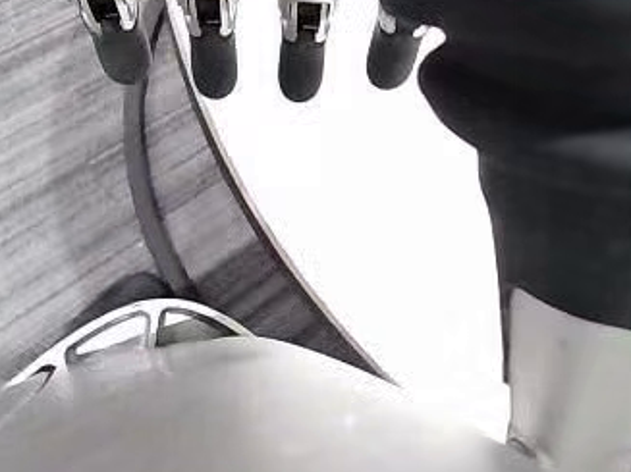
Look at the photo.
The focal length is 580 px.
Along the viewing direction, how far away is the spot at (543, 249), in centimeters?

The depth is 7.1 centimeters.

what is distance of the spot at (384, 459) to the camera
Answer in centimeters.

Maybe 10.7 centimeters.

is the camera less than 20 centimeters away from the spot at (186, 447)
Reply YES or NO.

YES

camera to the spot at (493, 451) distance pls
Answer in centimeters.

Maybe 10.6 centimeters.

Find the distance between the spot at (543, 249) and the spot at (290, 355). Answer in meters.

About 0.103 meters.

